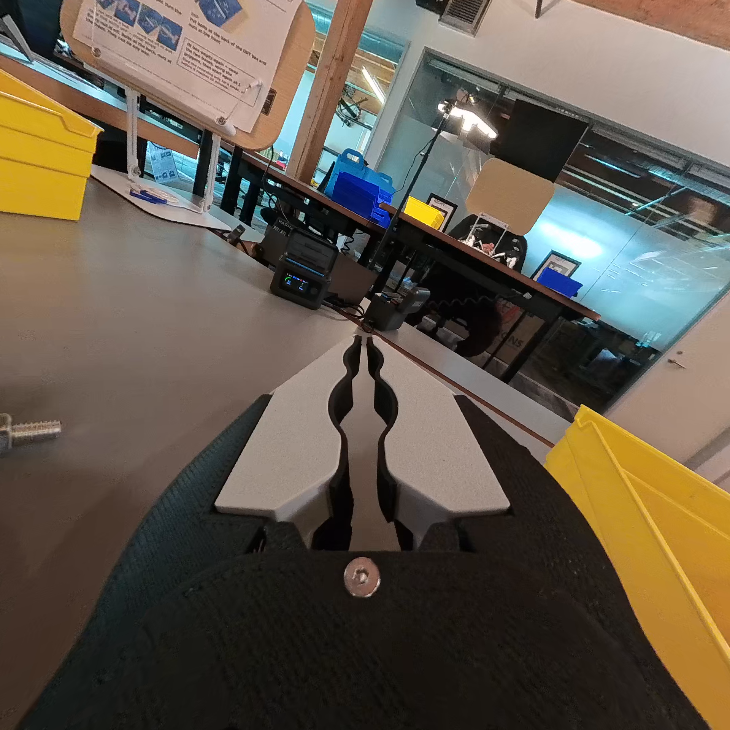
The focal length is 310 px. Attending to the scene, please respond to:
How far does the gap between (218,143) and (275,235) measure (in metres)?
0.172

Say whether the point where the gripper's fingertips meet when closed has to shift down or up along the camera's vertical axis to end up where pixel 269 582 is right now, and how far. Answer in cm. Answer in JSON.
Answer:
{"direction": "down", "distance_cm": 4.8}

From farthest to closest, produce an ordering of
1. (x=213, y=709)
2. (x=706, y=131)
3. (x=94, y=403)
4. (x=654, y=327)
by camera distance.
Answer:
(x=654, y=327), (x=706, y=131), (x=94, y=403), (x=213, y=709)

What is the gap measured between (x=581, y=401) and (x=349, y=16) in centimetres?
417.4

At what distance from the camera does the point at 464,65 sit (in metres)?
3.063

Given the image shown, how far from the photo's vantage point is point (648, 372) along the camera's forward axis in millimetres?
3181

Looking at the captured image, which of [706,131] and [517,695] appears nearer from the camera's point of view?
[517,695]

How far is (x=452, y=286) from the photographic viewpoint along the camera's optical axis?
165.1 cm

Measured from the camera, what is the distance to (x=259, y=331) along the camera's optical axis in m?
0.329

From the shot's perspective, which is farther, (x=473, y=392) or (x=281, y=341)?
(x=473, y=392)

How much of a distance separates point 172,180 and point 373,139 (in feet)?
7.335

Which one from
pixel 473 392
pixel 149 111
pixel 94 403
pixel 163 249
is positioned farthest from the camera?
pixel 149 111

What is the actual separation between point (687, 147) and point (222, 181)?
15.469 feet

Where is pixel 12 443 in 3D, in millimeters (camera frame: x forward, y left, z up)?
(136, 156, -35)

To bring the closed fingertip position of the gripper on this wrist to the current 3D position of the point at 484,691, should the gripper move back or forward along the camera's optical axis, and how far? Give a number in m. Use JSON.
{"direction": "back", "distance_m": 0.114}

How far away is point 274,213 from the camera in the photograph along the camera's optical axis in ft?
8.044

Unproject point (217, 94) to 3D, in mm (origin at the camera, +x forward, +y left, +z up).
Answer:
(490, 236, 433)

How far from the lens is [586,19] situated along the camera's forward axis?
2680 mm

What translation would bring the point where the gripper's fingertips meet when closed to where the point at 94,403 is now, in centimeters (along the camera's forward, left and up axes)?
(2.0, 15.3, -3.5)

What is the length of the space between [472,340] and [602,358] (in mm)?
2371

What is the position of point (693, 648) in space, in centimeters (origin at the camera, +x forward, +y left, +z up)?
(8.7, -9.3, -8.0)

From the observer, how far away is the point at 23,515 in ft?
0.396

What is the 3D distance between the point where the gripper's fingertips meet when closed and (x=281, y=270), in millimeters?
313

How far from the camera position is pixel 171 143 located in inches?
25.59

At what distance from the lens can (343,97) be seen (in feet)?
12.489

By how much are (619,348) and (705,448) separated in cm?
131.8

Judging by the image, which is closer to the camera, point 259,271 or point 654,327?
point 259,271
